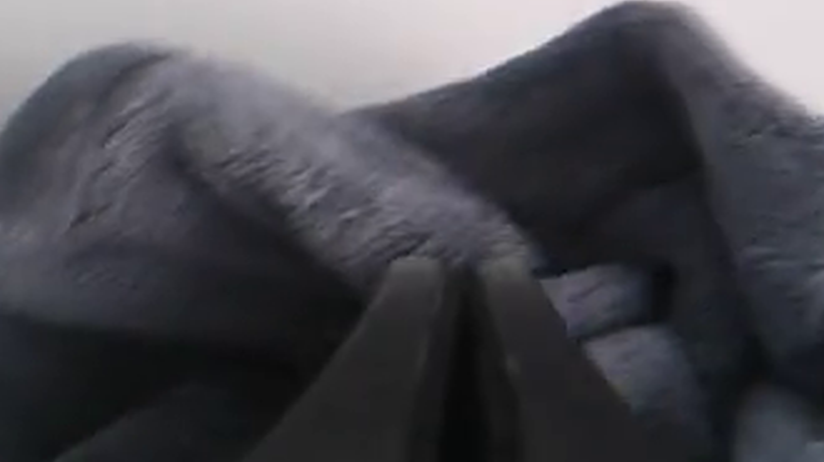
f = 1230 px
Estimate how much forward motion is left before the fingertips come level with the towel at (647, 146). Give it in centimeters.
around 13.3 centimeters
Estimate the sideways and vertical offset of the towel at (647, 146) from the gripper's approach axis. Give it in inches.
right 1.7 inches, down 1.2 inches
